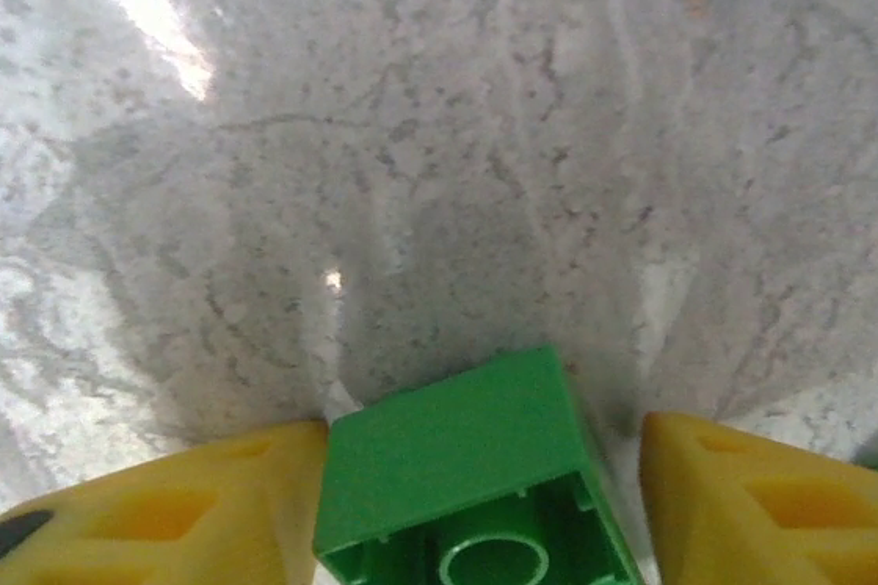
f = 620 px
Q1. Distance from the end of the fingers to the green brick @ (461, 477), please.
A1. Looks like 0.023 m.

